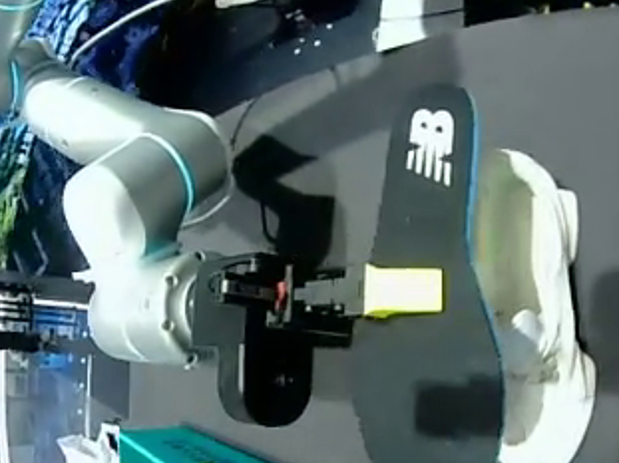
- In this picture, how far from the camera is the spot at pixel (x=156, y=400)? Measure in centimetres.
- 78.4cm from the camera.
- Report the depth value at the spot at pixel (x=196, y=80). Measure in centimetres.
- Roughly 267.9cm.
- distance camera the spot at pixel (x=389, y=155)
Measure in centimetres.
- 26.3cm from the camera.
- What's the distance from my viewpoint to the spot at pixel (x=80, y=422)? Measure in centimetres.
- The camera is 310.7cm from the spot at pixel (x=80, y=422).
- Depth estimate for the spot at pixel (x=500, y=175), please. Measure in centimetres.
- Depth: 32.3cm.
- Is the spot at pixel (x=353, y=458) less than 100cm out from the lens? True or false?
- true
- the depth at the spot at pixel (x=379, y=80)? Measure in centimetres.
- Maybe 57.8cm.
